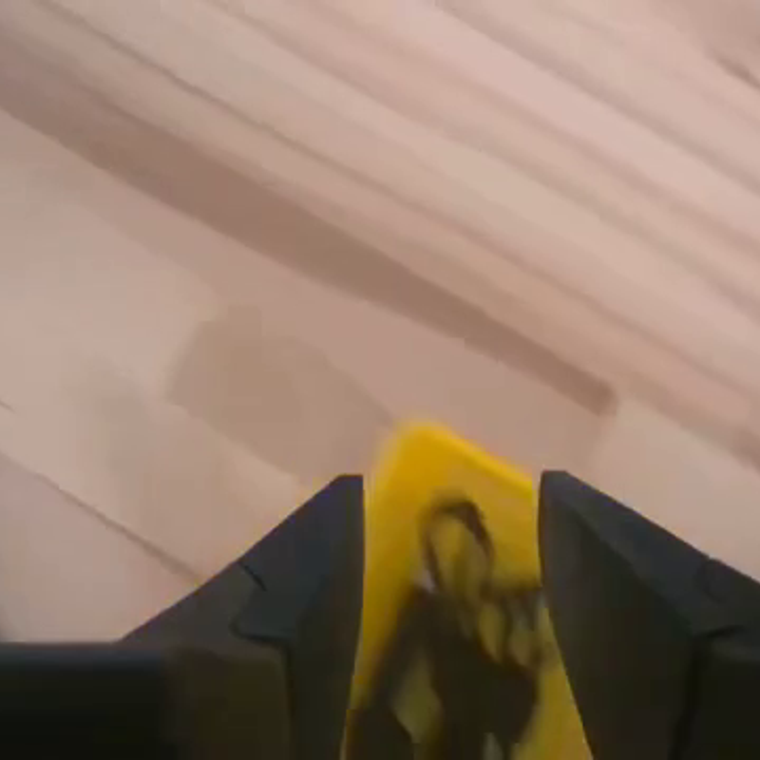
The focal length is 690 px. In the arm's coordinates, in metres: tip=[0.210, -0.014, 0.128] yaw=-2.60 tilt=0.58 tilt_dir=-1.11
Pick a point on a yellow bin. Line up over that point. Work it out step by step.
Yellow bin: pixel (448, 476)
Spot straight below the gripper: (408, 517)
Offset right in the image ≈ 0.012 m
Offset up in the image ≈ 0.012 m
Image right, in the arm's axes = (cos(yaw), sin(yaw)) = (cos(-2.60), sin(-2.60)) = (-0.857, -0.516)
Image up, in the arm's axes = (-sin(yaw), cos(yaw)) = (0.516, -0.857)
Move = offset right * image right + offset up * image up = 0.012 * (-0.857, -0.516) + 0.012 * (0.516, -0.857) = (-0.004, -0.016) m
Target = tip + move = (0.210, -0.014) + (-0.004, -0.016) = (0.206, -0.030) m
Distance to move = sqrt((-0.004)^2 + (-0.016)^2) = 0.016 m
Lined up before the move (within 0.02 m)? 0.016 < 0.02, so yes
